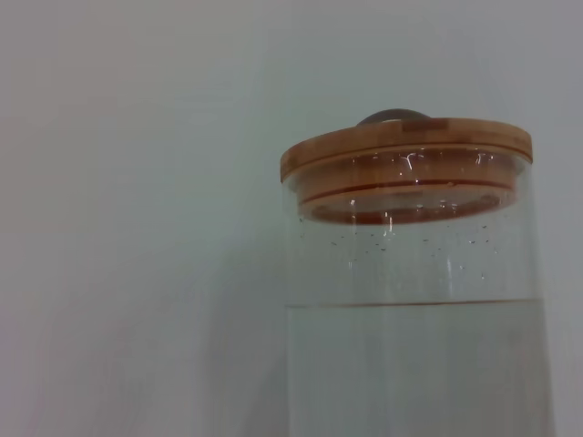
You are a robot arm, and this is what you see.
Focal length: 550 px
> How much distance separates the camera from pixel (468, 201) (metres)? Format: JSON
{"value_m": 0.299}
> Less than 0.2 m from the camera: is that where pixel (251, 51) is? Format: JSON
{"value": false}
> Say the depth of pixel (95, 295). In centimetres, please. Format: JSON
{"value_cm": 41.7}
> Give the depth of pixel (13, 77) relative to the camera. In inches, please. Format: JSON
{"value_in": 17.0}
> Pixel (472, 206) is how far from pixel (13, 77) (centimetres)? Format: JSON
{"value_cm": 35.3}
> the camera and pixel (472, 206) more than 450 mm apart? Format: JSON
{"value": false}
